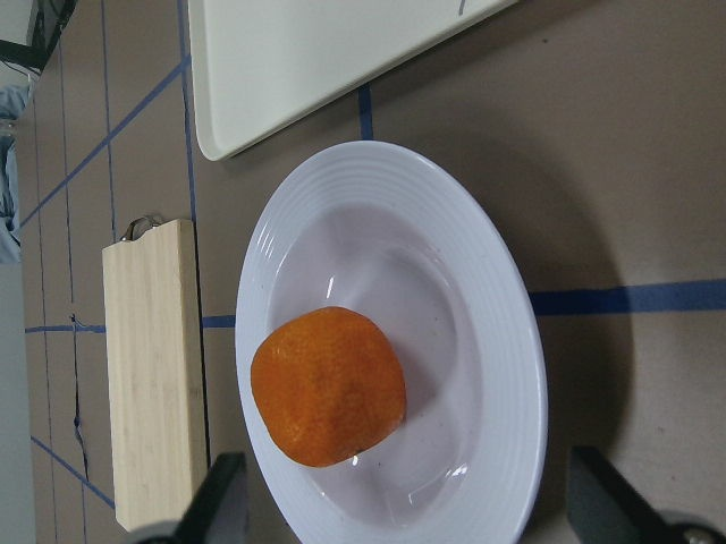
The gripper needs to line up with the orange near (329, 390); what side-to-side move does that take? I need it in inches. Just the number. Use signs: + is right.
-1.1
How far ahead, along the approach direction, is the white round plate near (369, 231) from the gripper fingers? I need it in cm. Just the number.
11.2
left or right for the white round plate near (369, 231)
left
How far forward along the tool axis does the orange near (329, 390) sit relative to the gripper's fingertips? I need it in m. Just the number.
0.070
